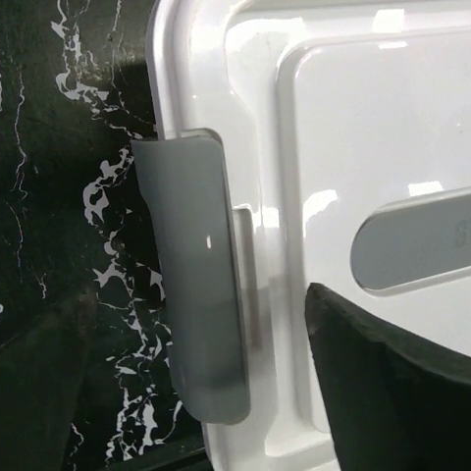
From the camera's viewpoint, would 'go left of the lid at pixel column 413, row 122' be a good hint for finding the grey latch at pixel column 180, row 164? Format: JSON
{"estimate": "yes"}

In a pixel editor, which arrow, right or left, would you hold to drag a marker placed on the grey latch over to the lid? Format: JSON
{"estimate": "right"}

